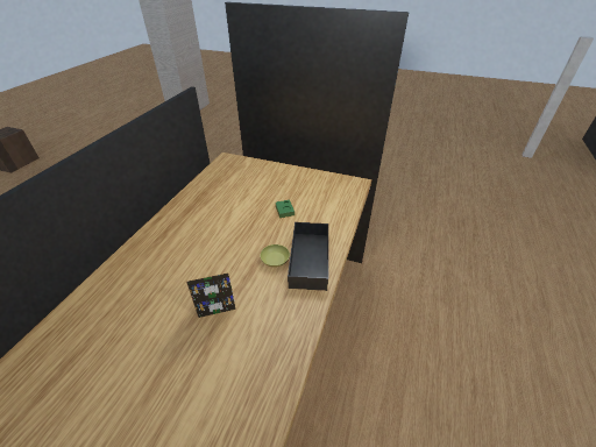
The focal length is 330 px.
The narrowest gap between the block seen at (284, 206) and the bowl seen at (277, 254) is 15.5 cm.
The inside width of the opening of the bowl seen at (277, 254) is 8.5 cm.
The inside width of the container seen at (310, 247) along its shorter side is 10.5 cm.
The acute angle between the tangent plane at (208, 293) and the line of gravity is 0°.
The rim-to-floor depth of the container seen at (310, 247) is 5.0 cm.
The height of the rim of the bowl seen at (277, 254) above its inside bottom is 1.9 cm.
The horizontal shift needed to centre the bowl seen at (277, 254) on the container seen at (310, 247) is 10.4 cm.
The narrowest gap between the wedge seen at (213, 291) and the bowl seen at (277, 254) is 12.6 cm.
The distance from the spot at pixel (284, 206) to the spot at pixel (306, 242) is 18.3 cm.
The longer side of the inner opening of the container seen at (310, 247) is 22.2 cm.
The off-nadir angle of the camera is 49°.
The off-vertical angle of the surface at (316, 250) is 90°.
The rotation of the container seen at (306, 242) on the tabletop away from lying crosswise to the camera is 86°.
